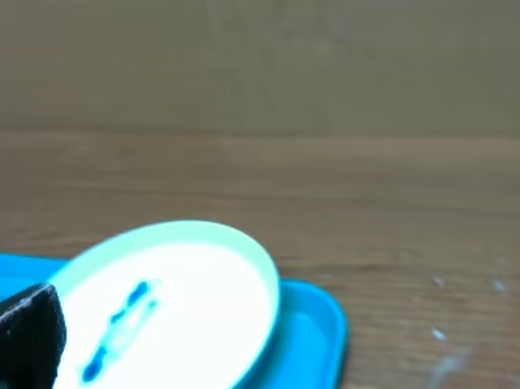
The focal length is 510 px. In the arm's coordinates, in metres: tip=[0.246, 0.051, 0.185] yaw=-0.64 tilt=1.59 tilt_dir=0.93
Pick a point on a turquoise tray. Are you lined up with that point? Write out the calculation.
Turquoise tray: pixel (294, 378)
Where the gripper would land if lowered vertically: below the image
Error right in the image ≈ -0.025 m
Error up in the image ≈ 0.149 m
Image right, in the arm's axes = (cos(yaw), sin(yaw)) = (cos(-0.64), sin(-0.64)) = (0.802, -0.597)
Image up, in the arm's axes = (-sin(yaw), cos(yaw)) = (0.597, 0.802)
Move = error right · image right + error up · image up = -0.025 · (0.802, -0.597) + 0.149 · (0.597, 0.802) = (0.069, 0.134) m
Target = tip + move = (0.246, 0.051) + (0.069, 0.134) = (0.315, 0.185) m
Distance to move = √(0.069² + 0.134²) = 0.151 m
Lined up (within 0.02 m)? 0.151 ≥ 0.02, so no
